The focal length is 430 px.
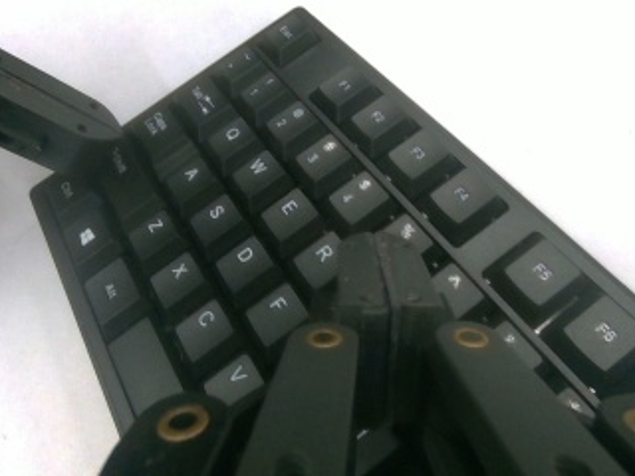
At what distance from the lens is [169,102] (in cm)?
16.7

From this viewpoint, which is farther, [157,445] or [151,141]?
[151,141]

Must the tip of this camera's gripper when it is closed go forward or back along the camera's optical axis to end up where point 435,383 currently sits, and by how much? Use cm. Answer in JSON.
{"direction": "back", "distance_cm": 4.4}

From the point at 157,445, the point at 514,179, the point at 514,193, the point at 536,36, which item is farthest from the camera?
the point at 536,36

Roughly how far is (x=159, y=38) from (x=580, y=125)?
189mm

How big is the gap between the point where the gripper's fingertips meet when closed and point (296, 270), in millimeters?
22

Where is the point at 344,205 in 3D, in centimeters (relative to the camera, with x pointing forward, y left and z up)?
(12.5, -0.8, 0.9)

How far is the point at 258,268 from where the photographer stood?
0.408 ft

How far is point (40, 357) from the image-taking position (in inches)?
5.94

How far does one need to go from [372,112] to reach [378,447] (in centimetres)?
9.7

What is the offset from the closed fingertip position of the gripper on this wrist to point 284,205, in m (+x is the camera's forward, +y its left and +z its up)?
(0.019, 0.023, 0.016)

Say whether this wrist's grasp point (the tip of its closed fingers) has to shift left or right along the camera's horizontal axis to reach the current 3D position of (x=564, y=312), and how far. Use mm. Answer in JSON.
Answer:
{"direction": "right", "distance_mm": 46}

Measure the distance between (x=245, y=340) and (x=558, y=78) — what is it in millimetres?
143

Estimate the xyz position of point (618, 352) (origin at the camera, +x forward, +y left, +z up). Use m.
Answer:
(0.093, -0.067, -0.026)

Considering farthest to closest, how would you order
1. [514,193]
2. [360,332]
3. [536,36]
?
[536,36], [514,193], [360,332]

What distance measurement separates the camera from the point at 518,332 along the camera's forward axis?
102 millimetres

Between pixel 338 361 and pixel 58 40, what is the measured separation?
0.245m

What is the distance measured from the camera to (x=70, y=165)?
0.507 feet

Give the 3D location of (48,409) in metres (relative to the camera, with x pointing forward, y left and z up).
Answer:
(0.142, 0.087, -0.056)

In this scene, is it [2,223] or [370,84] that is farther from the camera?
[2,223]

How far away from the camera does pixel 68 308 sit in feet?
0.514

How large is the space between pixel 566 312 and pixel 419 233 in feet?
0.133

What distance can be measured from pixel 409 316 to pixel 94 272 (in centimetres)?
10.9

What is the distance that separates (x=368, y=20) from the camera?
0.187 metres

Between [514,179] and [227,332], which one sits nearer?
[227,332]

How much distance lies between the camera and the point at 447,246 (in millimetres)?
115

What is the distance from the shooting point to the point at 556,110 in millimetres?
149
